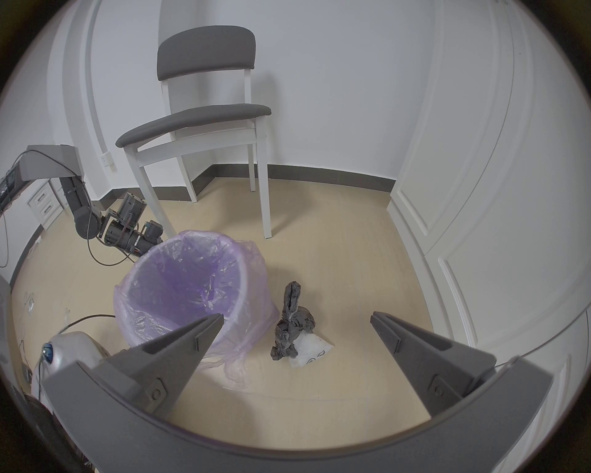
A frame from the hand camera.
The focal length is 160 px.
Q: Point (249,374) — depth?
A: 0.299 m.
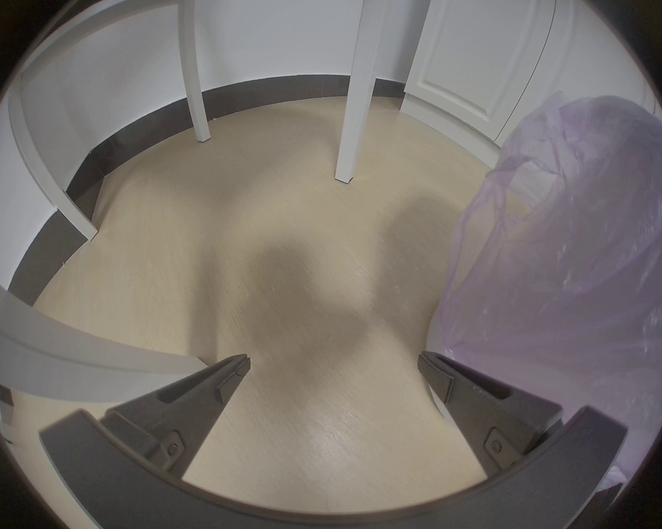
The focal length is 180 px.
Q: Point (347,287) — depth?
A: 0.196 m.
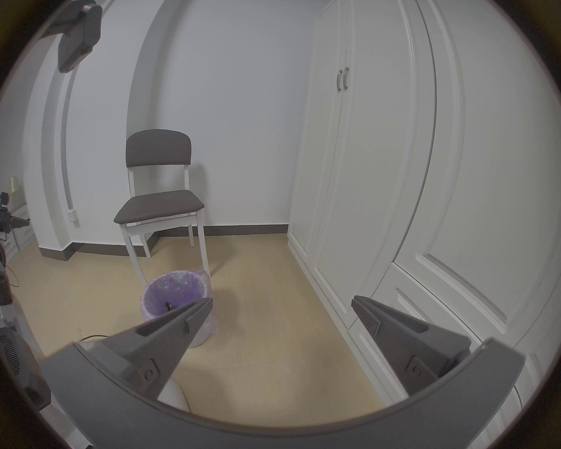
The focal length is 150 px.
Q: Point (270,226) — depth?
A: 1.330 m.
